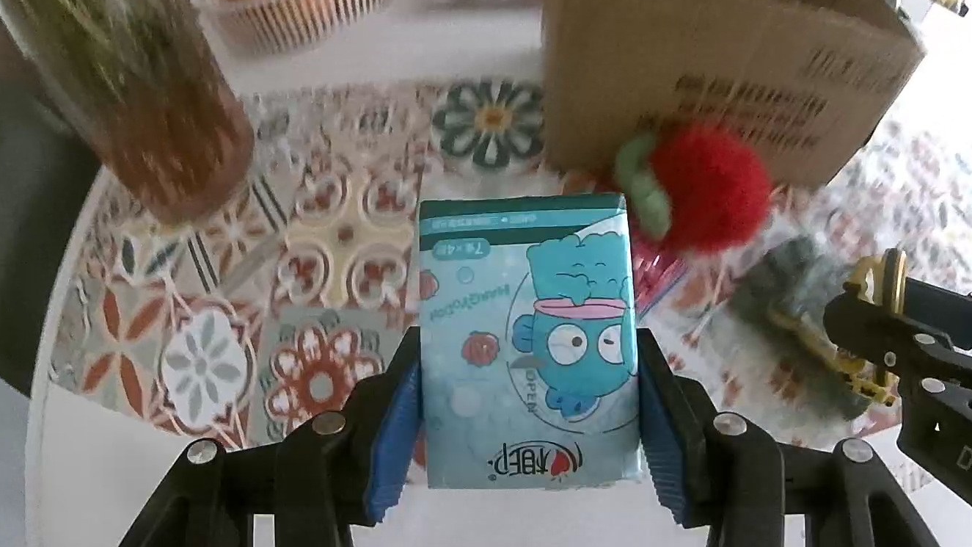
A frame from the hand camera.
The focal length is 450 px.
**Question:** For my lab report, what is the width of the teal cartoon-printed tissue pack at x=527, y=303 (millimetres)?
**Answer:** 49 mm

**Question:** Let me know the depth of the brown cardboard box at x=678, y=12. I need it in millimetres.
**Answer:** 186 mm

